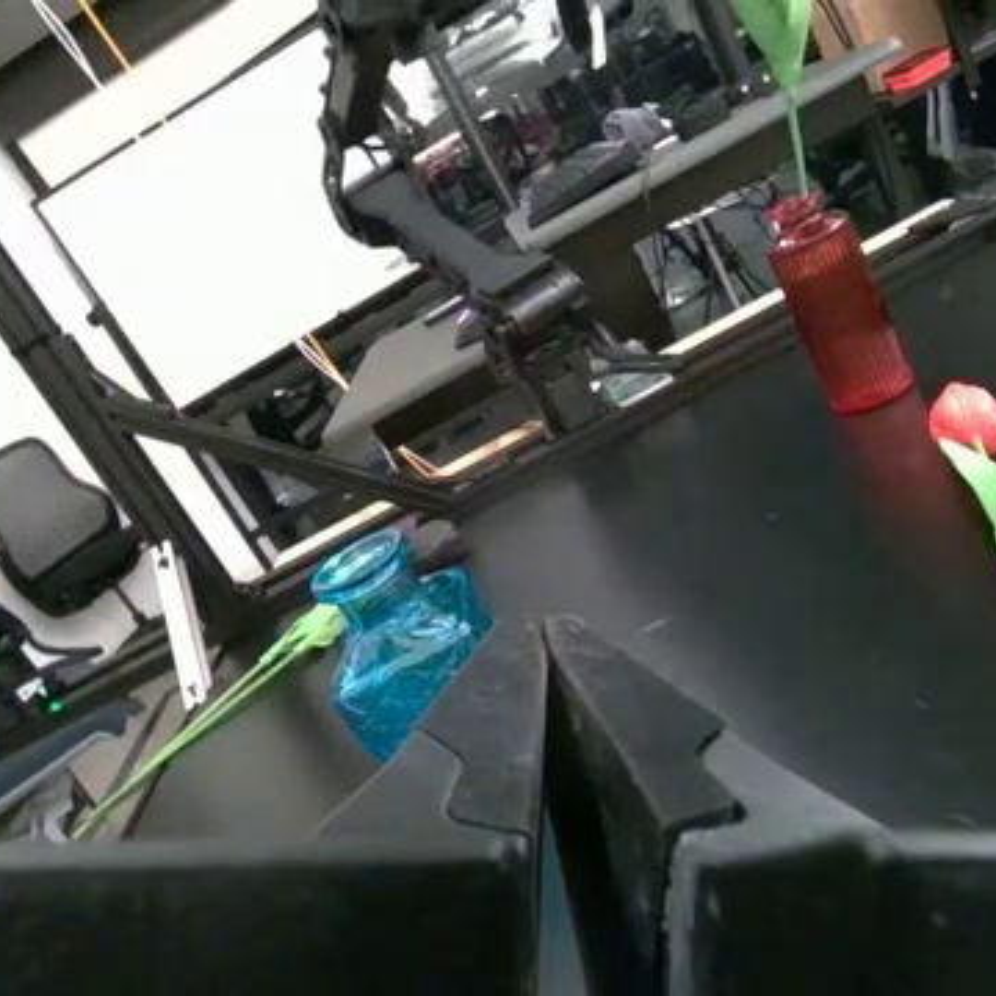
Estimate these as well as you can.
Query: What is the real-world size of the red vase at <828, 289> at its longest, in inches? Don't use digits.
Result: five inches
Query: camera to the red vase at <828, 289> distance pls
(Unit: inches) Don't use digits.
Result: twenty-one inches
Query: Any idea how far the blue vase at <416, 618> is from the red vase at <828, 289>, in inches? Don't use digits.
Result: thirteen inches
